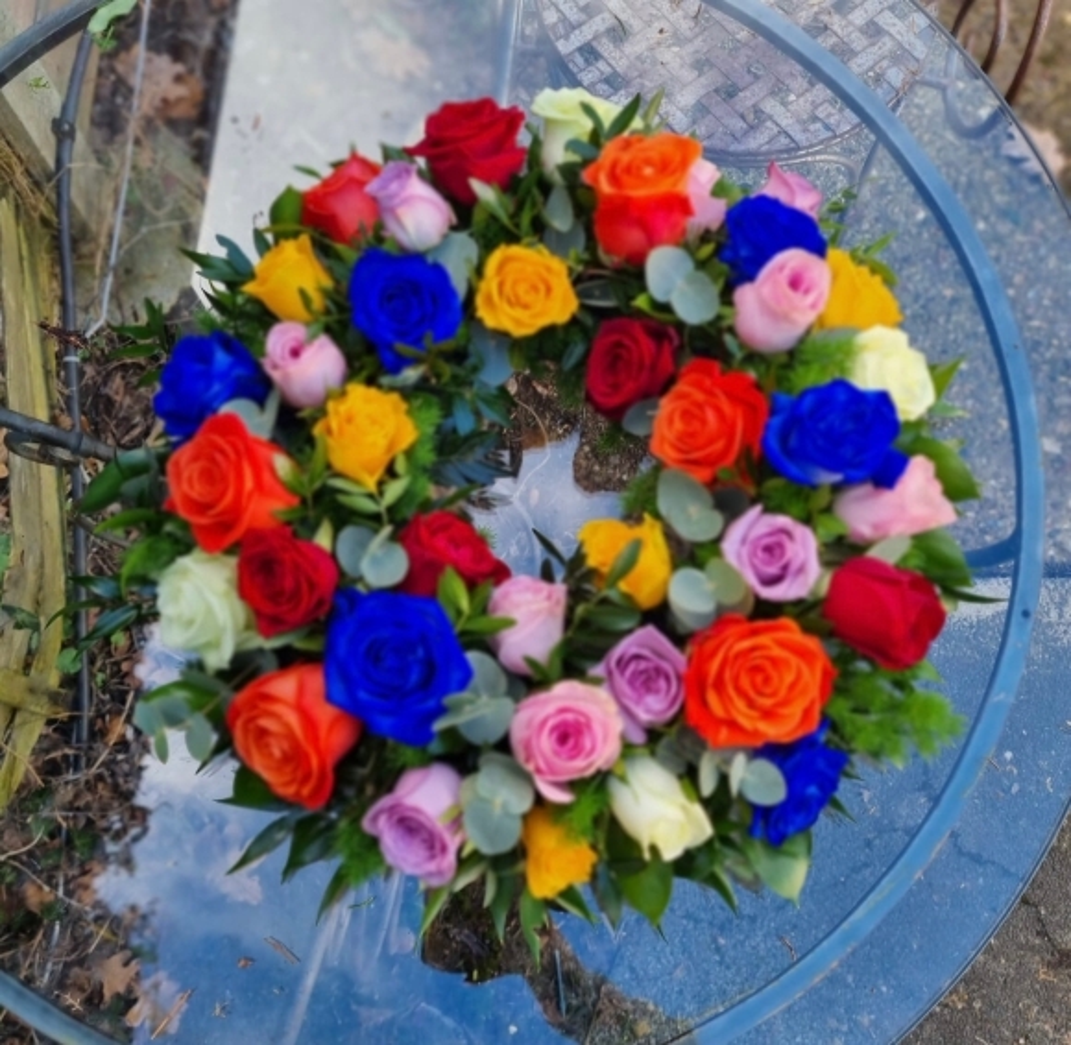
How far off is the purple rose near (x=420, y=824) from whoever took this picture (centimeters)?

69.0

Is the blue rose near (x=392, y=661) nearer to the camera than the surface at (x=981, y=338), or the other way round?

blue rose near (x=392, y=661)

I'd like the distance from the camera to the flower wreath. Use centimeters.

72.1

